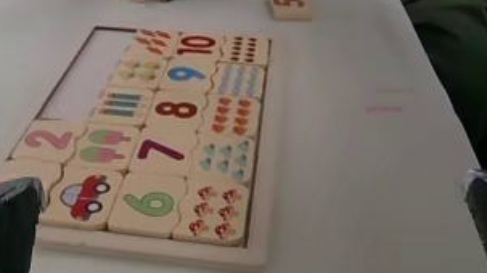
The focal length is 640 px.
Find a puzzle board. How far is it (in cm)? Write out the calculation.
Location: (148, 145)
Edge pixels: (21, 130), (274, 156)
Size in pixels = sqrt((274 - 21)^2 + (156 - 130)^2) = 254 px
Physical size ≈ 12.0 cm
Depth = focal length * physical size / size in pixels = 640 * 12.0 / 254 = 30.2 cm
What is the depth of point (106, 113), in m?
0.32
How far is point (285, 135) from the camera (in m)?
0.31
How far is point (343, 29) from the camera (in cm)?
41.7
